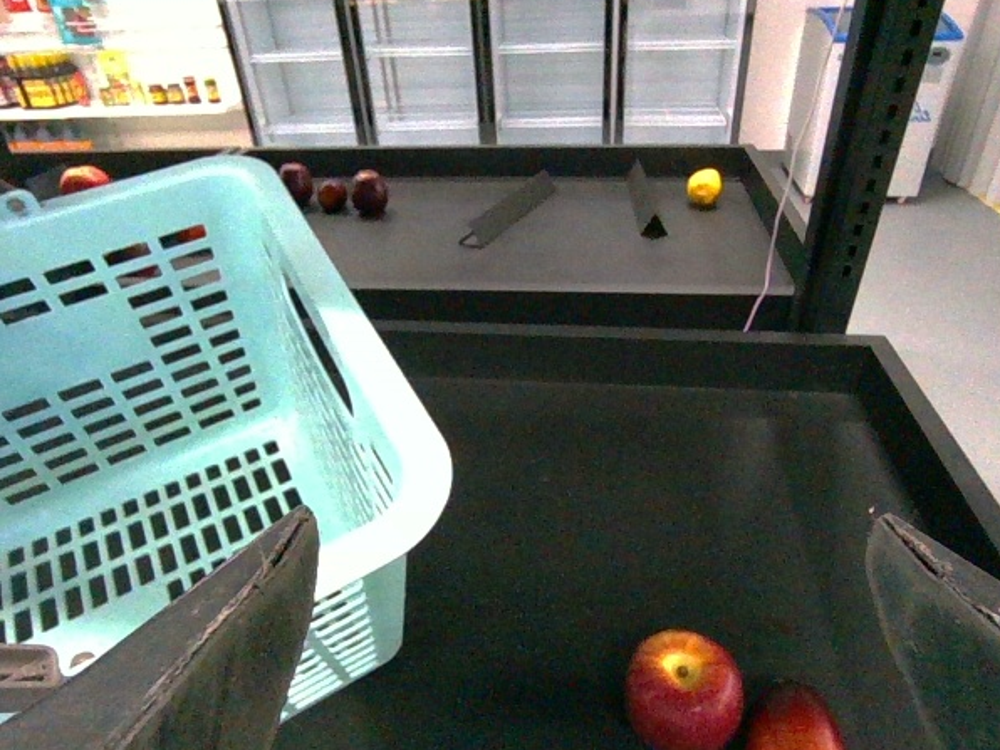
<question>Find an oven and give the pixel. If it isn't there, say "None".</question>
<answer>None</answer>
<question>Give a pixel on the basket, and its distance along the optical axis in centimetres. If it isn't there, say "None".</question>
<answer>(166,361), 42.2 centimetres</answer>
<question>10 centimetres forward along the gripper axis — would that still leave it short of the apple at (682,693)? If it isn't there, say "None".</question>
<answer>Yep</answer>
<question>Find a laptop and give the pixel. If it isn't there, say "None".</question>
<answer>None</answer>
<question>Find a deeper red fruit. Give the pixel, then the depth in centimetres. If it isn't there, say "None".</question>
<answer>(797,737), 42.8 centimetres</answer>
